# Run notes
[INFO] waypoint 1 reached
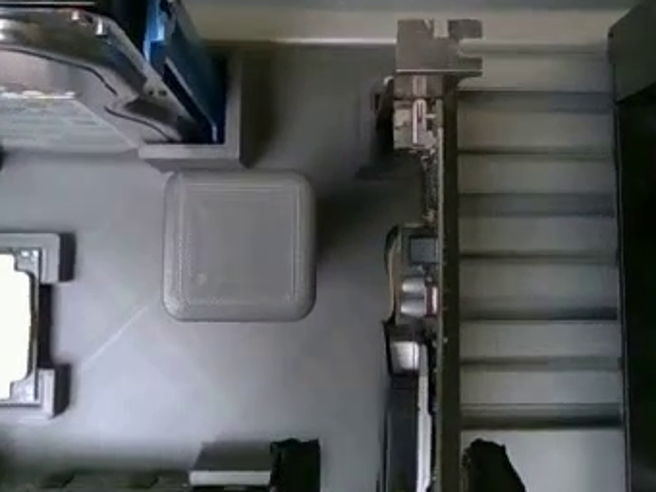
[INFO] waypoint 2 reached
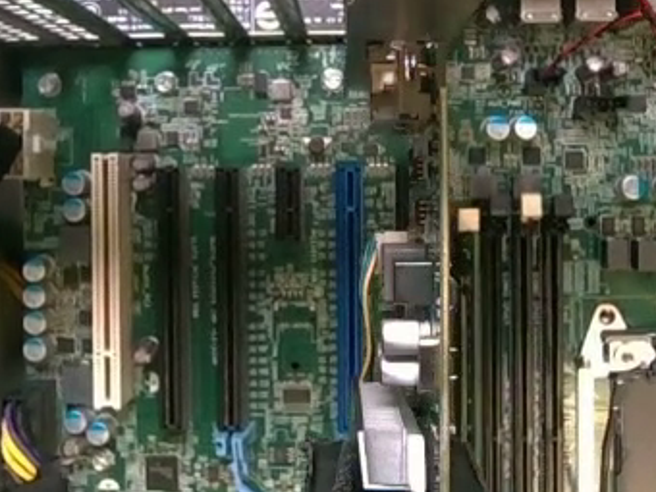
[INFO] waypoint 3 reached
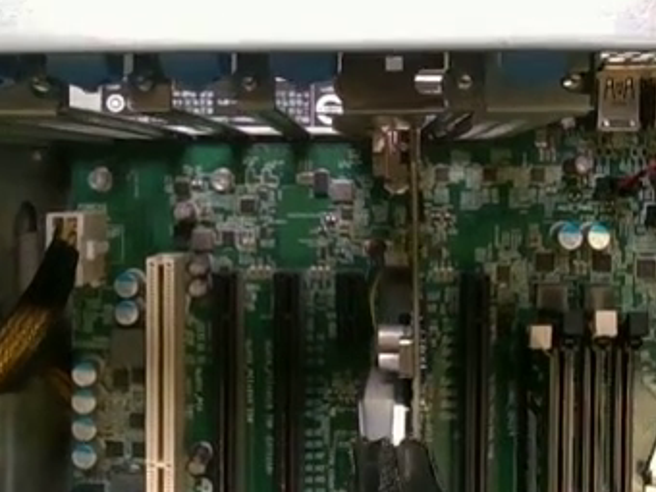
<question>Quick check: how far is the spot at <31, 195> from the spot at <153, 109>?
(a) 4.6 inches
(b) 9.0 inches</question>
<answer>(a)</answer>
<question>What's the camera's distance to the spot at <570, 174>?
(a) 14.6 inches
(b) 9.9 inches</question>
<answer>(b)</answer>
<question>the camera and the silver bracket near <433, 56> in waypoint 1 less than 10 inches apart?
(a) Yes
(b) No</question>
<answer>(a)</answer>
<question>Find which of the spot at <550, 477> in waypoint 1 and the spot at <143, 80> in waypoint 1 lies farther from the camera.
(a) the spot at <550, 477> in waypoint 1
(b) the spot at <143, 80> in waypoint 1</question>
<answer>(a)</answer>
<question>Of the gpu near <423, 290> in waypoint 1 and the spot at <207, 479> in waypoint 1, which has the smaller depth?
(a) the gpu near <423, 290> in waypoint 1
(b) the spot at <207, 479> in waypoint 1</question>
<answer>(a)</answer>
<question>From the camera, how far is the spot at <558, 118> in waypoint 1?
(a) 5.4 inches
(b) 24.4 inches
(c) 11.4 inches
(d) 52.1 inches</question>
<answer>(c)</answer>
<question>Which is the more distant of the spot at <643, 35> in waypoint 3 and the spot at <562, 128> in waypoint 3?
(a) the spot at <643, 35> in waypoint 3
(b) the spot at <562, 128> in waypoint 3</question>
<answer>(b)</answer>
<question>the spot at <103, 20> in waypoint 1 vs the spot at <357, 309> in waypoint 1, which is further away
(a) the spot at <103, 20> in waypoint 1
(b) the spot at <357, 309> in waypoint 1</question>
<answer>(b)</answer>
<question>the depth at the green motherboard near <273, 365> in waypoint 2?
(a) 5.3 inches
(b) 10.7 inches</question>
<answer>(b)</answer>
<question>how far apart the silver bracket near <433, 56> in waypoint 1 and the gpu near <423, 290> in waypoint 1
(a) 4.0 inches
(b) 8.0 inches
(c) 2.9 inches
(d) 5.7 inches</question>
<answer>(c)</answer>
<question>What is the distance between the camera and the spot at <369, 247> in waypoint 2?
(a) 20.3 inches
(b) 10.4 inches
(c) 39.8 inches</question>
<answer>(b)</answer>
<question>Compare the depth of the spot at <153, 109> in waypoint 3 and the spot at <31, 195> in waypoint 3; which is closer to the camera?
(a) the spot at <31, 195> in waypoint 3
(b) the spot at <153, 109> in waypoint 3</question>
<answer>(b)</answer>
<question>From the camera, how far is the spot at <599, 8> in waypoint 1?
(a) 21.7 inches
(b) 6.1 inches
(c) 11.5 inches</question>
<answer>(c)</answer>
